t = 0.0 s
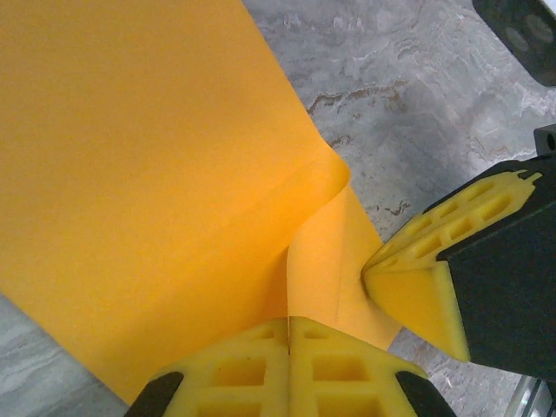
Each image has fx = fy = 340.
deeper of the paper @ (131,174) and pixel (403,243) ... pixel (403,243)
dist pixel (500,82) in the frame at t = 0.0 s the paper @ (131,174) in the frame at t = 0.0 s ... 214 mm
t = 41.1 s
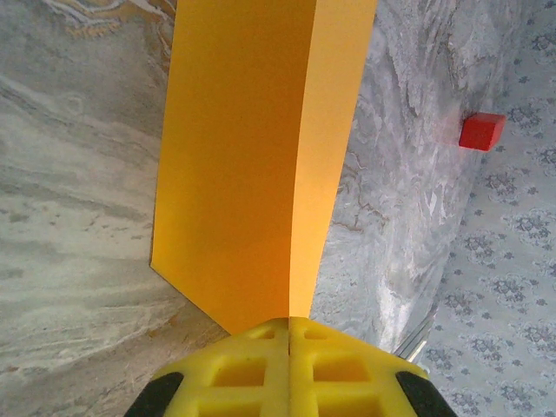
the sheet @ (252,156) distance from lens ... 79 mm
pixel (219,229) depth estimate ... 87 mm
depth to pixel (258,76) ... 76 mm
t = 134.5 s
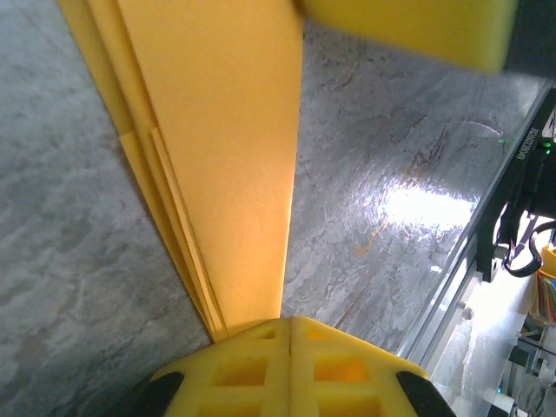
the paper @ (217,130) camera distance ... 62 mm
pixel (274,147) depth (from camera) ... 75 mm
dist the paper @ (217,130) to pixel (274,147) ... 16 mm
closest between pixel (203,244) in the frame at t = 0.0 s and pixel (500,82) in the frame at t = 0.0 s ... pixel (203,244) in the frame at t = 0.0 s
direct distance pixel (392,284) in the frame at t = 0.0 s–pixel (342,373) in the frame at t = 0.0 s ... 53 mm
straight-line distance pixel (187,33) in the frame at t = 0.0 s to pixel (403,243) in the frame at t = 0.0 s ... 102 mm
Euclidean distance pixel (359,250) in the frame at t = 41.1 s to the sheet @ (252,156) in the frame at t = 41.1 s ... 164 mm
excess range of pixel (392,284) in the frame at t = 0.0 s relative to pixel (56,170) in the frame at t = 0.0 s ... 38 mm
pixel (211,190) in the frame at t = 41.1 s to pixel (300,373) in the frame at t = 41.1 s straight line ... 47 mm
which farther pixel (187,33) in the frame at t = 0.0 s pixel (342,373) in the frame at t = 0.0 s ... pixel (187,33) in the frame at t = 0.0 s
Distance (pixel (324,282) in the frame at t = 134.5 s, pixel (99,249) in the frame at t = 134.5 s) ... 68 mm
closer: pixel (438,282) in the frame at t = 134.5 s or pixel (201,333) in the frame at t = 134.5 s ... pixel (201,333) in the frame at t = 134.5 s
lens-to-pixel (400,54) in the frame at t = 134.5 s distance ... 106 mm
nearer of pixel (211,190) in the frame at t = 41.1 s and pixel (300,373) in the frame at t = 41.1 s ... pixel (300,373) in the frame at t = 41.1 s
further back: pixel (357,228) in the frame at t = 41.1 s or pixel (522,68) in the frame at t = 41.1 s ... pixel (522,68) in the frame at t = 41.1 s
